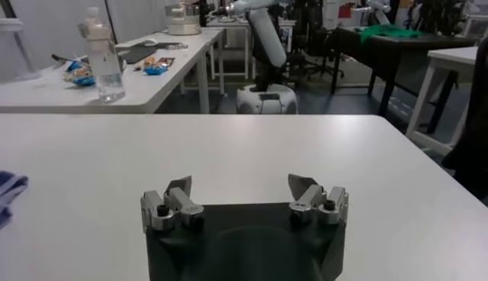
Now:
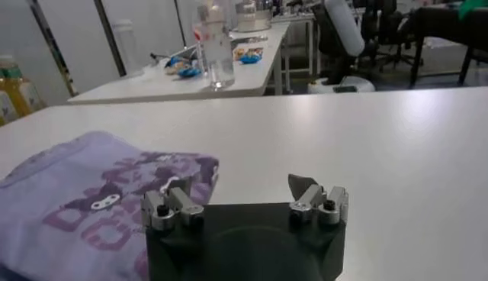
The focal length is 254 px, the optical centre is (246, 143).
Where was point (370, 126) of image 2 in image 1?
[207, 149]
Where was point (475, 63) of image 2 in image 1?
[378, 79]
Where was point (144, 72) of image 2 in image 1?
[41, 75]
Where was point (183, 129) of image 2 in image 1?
[44, 147]
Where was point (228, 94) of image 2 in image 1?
[112, 109]
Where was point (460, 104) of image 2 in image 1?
[286, 131]
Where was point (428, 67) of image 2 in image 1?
[347, 79]
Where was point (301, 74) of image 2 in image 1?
[237, 78]
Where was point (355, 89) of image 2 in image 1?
[278, 97]
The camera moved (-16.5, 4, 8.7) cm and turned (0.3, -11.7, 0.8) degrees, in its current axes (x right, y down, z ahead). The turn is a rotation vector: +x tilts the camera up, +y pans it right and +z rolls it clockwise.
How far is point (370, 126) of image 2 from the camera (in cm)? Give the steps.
In image 1: (207, 149)
Lens distortion: small
Without the rotation = (207, 149) rotated by (-0.3, 11.7, -0.8) degrees = (259, 150)
Parallax in x = 259 - 370 = -111 px
Pixels from centre = 259 - 246 = 13 px
Depth = (focal length * move right - pixels from centre * move ahead) / parallax = (254 * (-16.5) - 13 * 8.7) / (-111) = (-4191 - 113.1) / (-111) = -4304.1 / (-111) = 38.8 cm
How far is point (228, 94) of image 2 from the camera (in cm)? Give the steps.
In image 1: (112, 109)
Lens distortion: small
Without the rotation = (112, 109) rotated by (-0.3, 11.7, -0.8) degrees = (172, 114)
Parallax in x = 172 - 228 = -56 px
Pixels from centre = 172 - 246 = -74 px
Depth = (focal length * move right - pixels from centre * move ahead) / parallax = (254 * (-16.5) - (-74) * 8.7) / (-56) = (-4191 - (-643.8)) / (-56) = -3547.2 / (-56) = 63.3 cm
